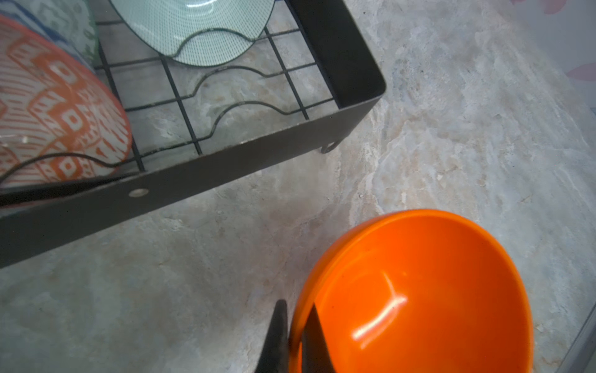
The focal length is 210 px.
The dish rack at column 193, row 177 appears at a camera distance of 11.5 cm.
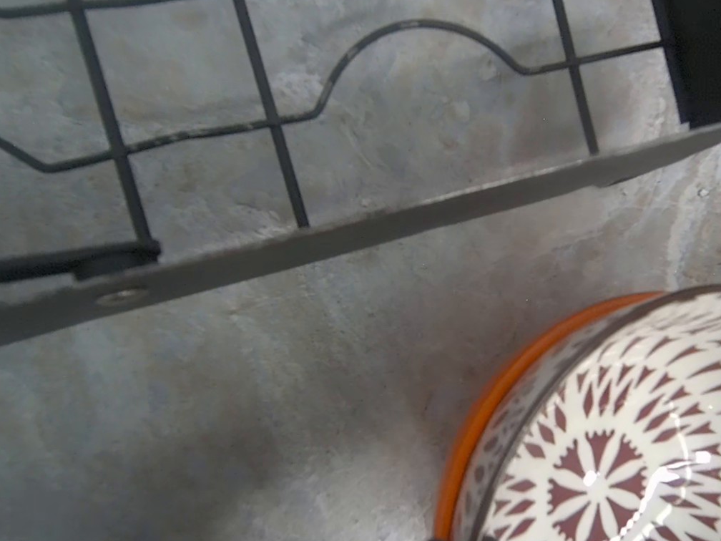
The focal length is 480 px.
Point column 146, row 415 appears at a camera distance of 15.4 cm.
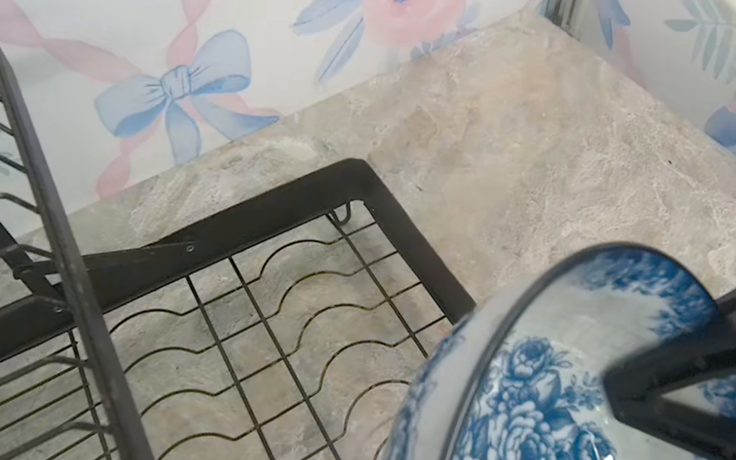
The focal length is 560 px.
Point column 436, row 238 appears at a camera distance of 51.4 cm.
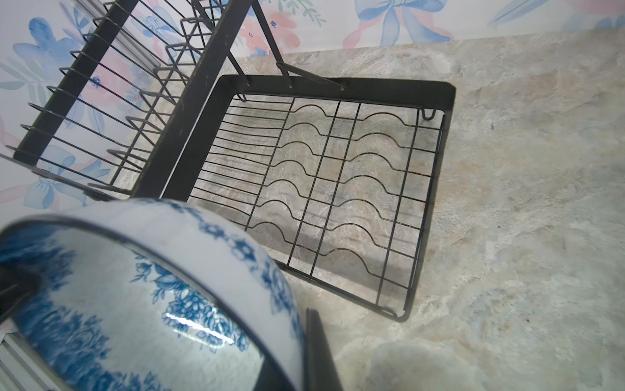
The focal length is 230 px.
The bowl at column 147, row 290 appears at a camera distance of 11.3 cm.
